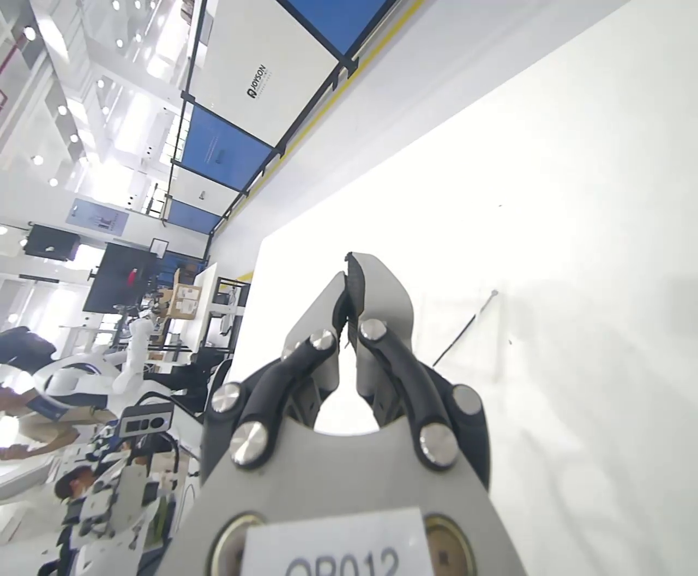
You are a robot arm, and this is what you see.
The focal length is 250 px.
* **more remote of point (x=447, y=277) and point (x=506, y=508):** point (x=447, y=277)
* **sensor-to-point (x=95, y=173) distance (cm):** 405
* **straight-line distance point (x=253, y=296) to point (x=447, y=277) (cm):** 70
